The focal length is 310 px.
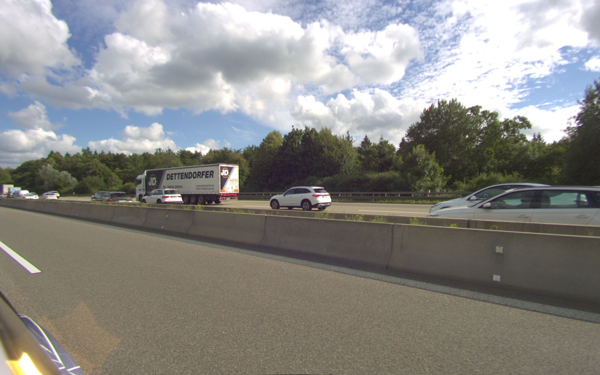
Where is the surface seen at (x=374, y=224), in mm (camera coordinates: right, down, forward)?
(1559, 732, 6114)

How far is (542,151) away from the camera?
132 feet

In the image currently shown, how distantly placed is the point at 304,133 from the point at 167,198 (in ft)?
97.0

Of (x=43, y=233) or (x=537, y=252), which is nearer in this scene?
(x=537, y=252)

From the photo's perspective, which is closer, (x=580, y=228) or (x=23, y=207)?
(x=580, y=228)

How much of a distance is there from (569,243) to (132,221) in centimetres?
1414

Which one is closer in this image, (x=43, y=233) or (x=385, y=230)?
(x=385, y=230)

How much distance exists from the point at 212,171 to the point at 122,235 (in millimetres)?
20400

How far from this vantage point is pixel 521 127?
138 feet

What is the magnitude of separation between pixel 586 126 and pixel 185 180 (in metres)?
36.5

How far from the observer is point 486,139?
41881 millimetres

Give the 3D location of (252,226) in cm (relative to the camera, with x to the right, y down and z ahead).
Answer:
(-114, 105, 838)

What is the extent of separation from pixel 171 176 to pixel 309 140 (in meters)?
22.0

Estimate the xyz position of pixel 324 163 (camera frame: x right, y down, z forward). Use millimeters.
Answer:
(4257, -3259, 44814)

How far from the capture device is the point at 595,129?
936 inches

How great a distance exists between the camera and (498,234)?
476 centimetres

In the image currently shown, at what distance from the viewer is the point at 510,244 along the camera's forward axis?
4.65 metres

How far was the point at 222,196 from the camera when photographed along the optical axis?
30.0m

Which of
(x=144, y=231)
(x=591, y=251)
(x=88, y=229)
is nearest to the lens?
(x=591, y=251)

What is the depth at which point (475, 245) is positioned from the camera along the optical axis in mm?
4921

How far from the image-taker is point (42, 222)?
15981mm

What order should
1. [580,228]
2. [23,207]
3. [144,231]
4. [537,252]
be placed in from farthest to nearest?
[23,207]
[144,231]
[580,228]
[537,252]

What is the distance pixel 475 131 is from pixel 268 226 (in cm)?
4180
